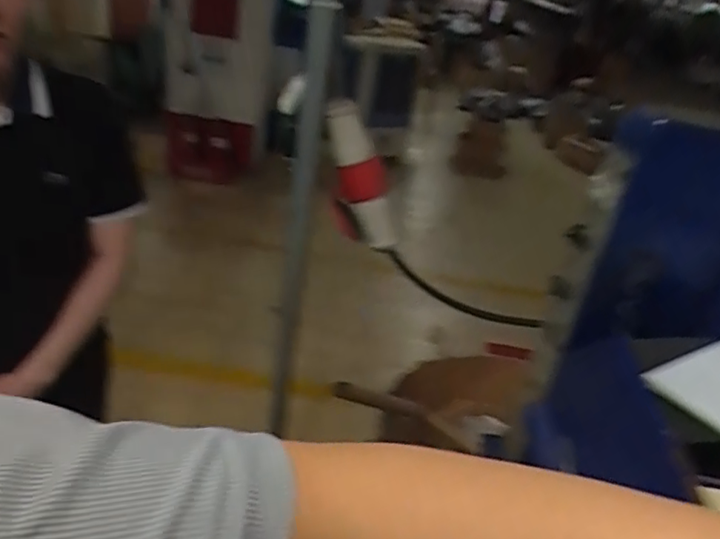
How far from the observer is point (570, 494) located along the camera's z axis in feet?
0.754

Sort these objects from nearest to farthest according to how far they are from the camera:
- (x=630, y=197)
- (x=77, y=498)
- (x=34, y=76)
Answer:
(x=77, y=498)
(x=630, y=197)
(x=34, y=76)

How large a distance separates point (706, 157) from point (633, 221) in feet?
0.315

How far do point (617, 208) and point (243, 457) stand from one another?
1.822ft

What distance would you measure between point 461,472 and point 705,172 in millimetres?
498

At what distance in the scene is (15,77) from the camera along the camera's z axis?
828 mm

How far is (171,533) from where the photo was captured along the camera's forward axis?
19.1 cm

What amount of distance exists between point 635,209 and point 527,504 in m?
0.494

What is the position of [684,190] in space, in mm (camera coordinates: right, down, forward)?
(336, -82, 607)

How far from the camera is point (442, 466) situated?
24.4 cm

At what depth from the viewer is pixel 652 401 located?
55.7 cm

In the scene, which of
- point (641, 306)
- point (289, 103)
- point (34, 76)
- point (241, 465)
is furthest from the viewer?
point (34, 76)

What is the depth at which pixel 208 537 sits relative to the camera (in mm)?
195

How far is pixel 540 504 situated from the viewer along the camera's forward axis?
228 mm

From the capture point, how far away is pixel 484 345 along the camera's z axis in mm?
2884

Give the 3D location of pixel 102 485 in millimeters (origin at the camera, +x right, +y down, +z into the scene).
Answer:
(-84, 70, 191)

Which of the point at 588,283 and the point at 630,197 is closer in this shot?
the point at 630,197

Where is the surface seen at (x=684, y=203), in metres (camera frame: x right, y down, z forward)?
(0.341, -0.070, 0.615)

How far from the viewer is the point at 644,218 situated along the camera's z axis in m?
0.636

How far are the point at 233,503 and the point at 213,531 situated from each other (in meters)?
0.012

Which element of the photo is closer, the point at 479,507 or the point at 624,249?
the point at 479,507

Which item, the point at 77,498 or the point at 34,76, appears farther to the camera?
the point at 34,76

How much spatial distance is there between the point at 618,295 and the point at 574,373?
117 millimetres
